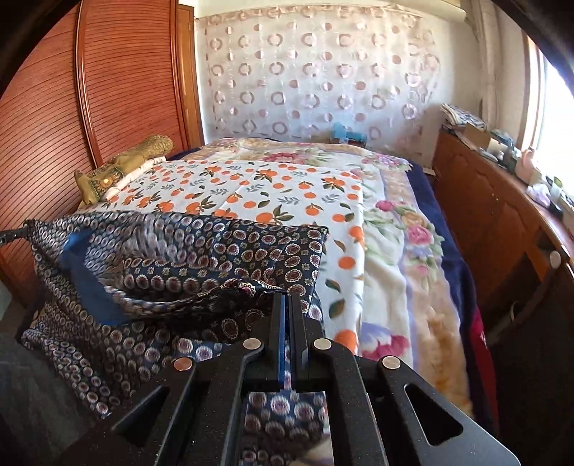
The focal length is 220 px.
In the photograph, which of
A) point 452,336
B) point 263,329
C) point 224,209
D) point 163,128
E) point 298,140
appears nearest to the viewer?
point 263,329

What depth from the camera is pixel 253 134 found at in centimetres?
205.5

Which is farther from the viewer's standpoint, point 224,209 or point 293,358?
point 224,209

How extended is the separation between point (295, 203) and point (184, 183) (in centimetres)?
22.6

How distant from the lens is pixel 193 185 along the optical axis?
375 mm

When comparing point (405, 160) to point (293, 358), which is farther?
point (405, 160)

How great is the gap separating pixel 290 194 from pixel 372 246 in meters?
0.386

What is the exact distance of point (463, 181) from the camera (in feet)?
3.736

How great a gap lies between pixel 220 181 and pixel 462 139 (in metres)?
1.750

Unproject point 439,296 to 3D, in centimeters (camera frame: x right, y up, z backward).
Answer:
(40.9, -14.1, -47.7)

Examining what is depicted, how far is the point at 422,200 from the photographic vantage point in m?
0.840

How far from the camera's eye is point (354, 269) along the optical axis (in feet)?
0.712

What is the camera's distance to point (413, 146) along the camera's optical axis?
1643mm

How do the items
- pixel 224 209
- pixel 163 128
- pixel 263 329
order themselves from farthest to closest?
pixel 163 128 → pixel 224 209 → pixel 263 329

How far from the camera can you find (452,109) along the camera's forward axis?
3.813 feet

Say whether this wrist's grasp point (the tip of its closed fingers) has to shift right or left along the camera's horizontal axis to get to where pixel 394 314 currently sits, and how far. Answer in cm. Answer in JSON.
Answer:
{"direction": "right", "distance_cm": 24.9}

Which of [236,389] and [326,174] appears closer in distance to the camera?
[236,389]

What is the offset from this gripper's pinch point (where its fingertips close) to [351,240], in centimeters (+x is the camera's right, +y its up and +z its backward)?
(7.4, 4.0, -12.1)

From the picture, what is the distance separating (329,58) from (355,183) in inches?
72.10

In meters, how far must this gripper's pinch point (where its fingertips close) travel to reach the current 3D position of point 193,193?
0.303

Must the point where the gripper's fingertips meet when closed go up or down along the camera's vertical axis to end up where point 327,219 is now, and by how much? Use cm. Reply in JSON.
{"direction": "up", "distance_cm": 6.9}

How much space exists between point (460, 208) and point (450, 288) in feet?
3.512

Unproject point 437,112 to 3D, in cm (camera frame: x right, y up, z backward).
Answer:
(134.9, 117.3, -135.6)

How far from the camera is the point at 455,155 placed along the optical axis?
1247 millimetres

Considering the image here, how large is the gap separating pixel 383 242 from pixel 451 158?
1.399 m

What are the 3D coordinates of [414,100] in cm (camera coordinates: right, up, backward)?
(111.1, 124.4, -137.2)

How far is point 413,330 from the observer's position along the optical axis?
41.5 centimetres
